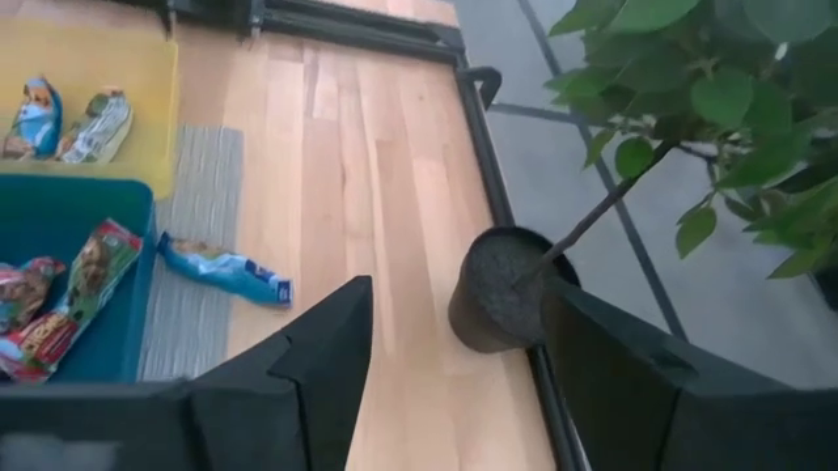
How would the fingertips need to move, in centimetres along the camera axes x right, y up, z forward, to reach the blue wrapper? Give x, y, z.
(-18.5, -1.3, 27.2)
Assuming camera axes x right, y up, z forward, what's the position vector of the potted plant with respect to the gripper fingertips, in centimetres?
(6.9, -3.2, 27.9)
